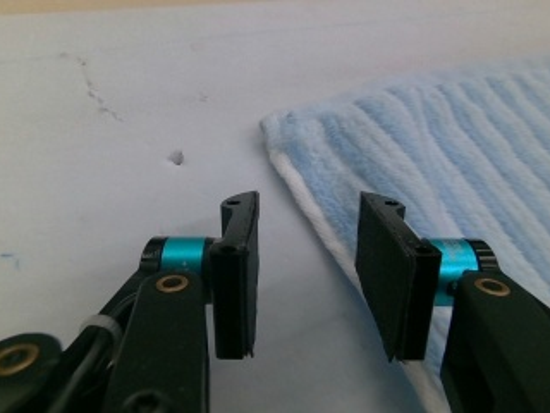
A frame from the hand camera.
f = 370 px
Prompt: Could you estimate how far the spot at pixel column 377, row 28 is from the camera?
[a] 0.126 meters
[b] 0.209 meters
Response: b

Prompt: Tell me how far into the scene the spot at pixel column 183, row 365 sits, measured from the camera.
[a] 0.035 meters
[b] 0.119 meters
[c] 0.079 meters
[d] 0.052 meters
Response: d

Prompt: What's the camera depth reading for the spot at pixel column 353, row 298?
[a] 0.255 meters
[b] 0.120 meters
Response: b

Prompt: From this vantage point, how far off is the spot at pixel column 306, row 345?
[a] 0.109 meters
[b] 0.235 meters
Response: a

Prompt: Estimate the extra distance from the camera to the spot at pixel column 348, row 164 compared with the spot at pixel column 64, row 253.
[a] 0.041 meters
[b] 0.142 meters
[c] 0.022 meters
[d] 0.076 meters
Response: a

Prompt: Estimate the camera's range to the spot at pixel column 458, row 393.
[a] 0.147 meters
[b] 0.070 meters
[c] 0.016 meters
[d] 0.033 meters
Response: b

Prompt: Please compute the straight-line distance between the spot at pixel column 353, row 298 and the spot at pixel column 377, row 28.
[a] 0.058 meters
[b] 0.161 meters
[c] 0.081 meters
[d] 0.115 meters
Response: b

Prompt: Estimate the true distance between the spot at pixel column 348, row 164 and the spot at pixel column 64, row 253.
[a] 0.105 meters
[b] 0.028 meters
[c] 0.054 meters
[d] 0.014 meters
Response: a

